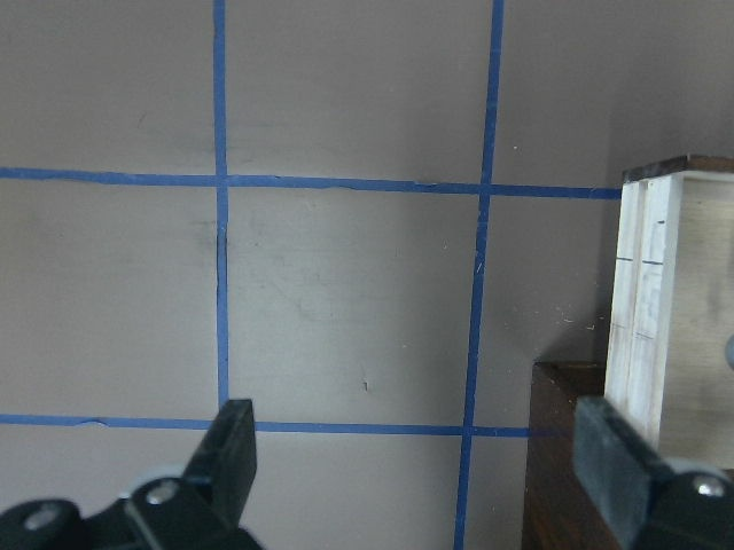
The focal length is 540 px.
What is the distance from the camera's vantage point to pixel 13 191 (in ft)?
1.552

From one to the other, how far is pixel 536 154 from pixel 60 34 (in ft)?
1.389

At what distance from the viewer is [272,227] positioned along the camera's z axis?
0.485 m

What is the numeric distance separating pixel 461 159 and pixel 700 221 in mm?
195

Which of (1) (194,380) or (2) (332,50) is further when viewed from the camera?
(1) (194,380)

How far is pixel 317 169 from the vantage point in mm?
478

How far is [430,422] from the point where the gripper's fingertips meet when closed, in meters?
0.379

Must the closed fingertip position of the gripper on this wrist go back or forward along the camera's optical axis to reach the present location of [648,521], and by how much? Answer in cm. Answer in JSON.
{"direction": "back", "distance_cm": 8.0}

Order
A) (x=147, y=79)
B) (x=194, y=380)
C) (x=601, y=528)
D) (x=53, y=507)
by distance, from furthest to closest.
1. (x=194, y=380)
2. (x=147, y=79)
3. (x=601, y=528)
4. (x=53, y=507)

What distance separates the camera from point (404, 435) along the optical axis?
1.714ft

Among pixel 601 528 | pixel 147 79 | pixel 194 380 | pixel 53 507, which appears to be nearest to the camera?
pixel 53 507

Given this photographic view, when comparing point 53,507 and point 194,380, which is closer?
point 53,507

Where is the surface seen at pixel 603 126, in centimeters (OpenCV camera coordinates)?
(20.4, -13.2, 47.9)

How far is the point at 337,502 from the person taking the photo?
532 mm

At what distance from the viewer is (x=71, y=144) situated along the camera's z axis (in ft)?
1.535

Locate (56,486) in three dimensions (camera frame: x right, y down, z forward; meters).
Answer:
(-0.312, 0.208, 0.521)

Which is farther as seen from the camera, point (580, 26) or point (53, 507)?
point (580, 26)

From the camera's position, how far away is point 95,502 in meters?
0.525

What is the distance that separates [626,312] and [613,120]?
199 mm

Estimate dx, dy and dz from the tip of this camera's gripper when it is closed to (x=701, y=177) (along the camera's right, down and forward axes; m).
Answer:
(0.188, -0.098, 0.169)

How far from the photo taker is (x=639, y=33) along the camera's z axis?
0.467 meters

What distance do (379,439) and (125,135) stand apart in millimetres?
363

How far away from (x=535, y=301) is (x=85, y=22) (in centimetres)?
46.5

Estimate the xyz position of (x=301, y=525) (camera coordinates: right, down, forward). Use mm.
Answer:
(-75, 252, 535)

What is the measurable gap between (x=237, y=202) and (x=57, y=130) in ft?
0.544

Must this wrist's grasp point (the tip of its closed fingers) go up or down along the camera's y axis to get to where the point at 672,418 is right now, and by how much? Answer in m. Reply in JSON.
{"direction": "down", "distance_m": 0.068}

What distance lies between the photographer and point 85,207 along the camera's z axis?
0.477m
